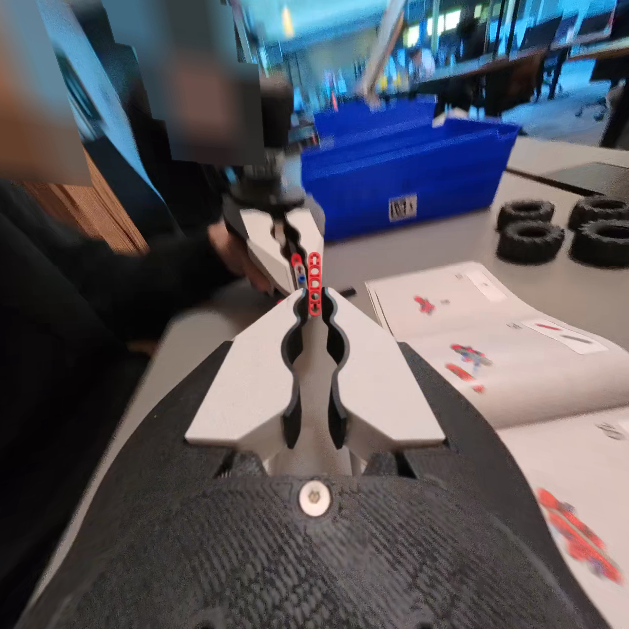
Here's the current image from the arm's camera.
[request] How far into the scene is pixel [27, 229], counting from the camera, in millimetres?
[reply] 298
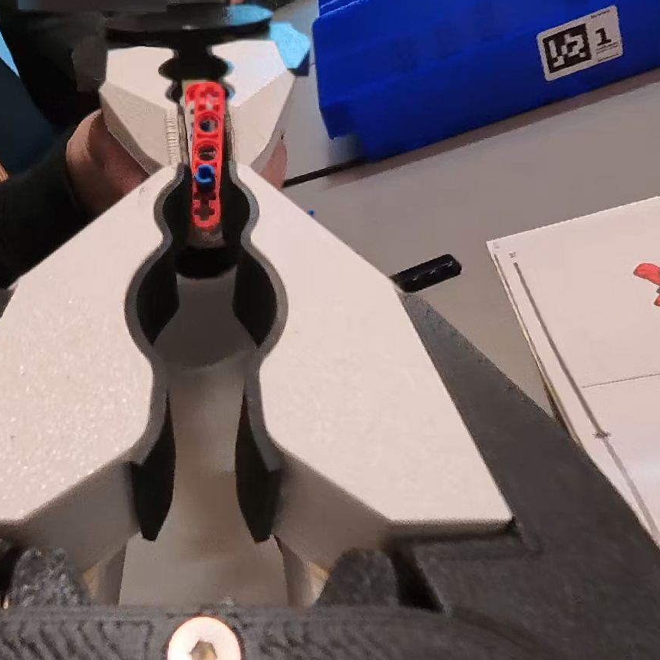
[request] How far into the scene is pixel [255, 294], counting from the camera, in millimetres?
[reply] 102
